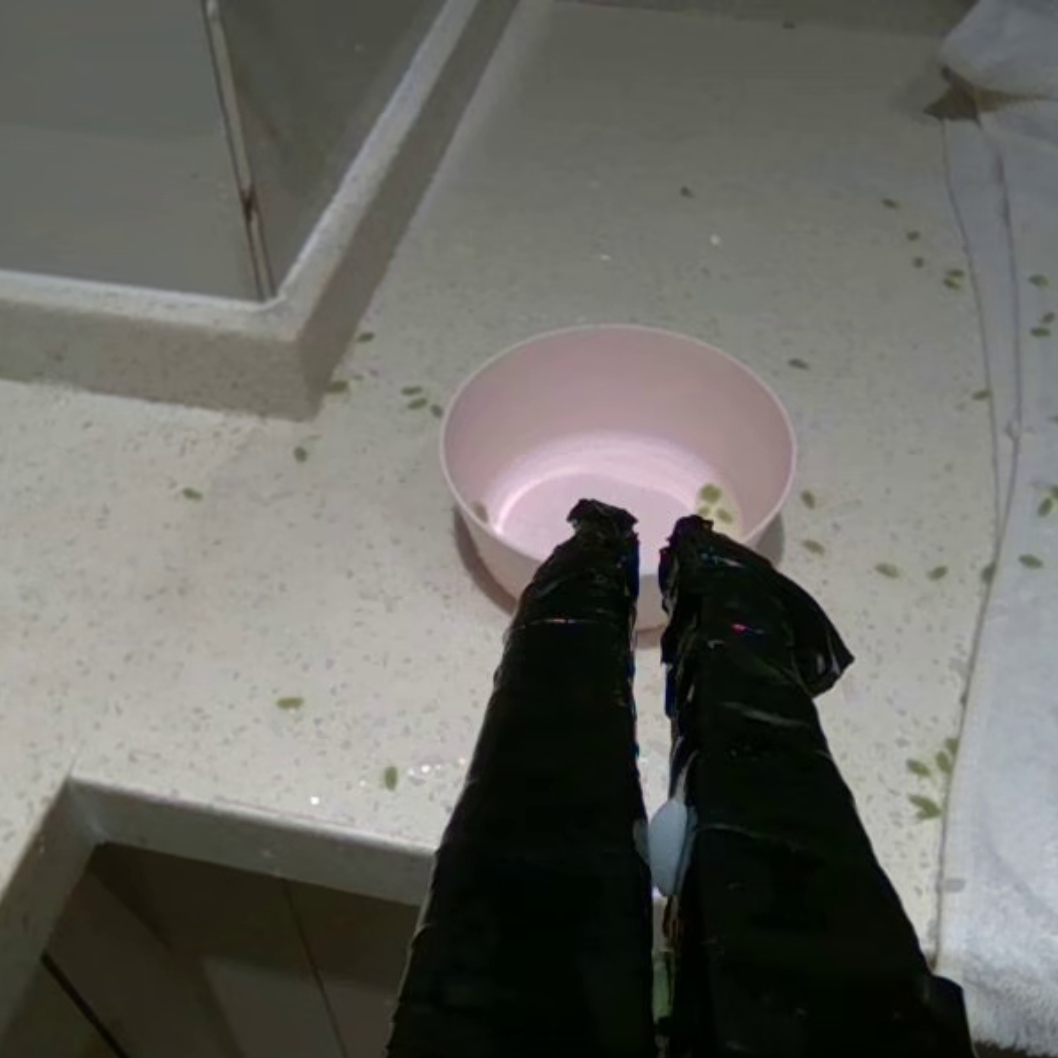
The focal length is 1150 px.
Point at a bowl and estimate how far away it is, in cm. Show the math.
Position in the image: (616, 414)
Endpoints: (442, 431), (781, 506)
Size in pixels = √((781 - 442)² + (506 - 431)²) = 347 px
Physical size ≈ 12.6 cm
Distance = focal length · physical size / size in pixels = 1150 · 12.6 / 347 = 41.8 cm
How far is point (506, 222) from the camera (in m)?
0.563
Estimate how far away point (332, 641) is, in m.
0.399
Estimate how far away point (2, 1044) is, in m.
0.354
